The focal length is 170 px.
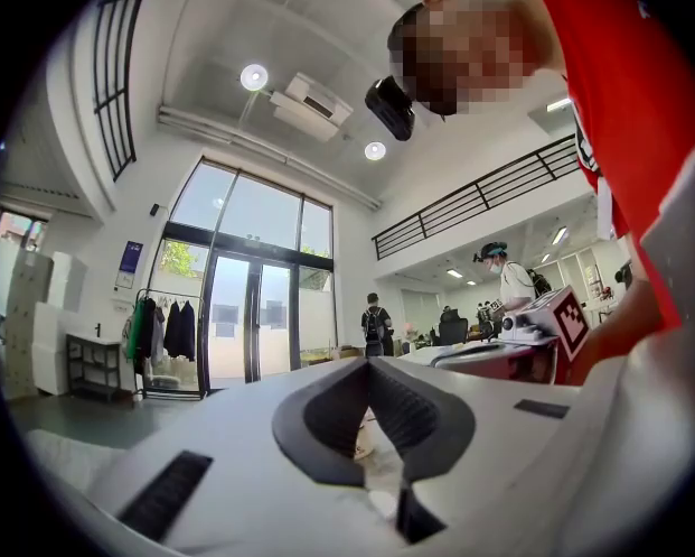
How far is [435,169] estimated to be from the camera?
360.6cm

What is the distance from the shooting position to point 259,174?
3.344 meters

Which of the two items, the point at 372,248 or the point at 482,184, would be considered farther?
the point at 372,248

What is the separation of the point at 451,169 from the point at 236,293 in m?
5.426

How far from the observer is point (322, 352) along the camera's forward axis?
3441 millimetres

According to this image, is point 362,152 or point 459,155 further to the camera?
point 362,152

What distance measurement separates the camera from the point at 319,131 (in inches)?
122.06

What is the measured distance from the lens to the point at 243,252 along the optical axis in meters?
2.945

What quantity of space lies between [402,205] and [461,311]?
502.0cm

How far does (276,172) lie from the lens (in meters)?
3.407

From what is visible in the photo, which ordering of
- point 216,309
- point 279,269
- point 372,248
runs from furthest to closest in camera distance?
point 372,248 > point 279,269 > point 216,309

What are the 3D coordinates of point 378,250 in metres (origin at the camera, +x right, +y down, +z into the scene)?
(0.930, -0.835, 4.921)

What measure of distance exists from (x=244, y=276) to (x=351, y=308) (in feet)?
7.856

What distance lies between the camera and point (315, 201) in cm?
436.0

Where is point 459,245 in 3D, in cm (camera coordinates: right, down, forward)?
(225.1, -65.4, 298.4)

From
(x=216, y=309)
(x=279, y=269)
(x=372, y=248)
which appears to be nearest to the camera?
(x=216, y=309)

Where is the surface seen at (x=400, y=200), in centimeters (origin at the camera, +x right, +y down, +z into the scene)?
(150.2, -226.4, 446.7)

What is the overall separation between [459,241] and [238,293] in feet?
14.321

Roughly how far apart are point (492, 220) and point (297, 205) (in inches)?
172.82

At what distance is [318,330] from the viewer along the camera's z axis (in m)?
3.562

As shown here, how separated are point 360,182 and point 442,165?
2.629 m

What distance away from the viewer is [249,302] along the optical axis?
2894 mm
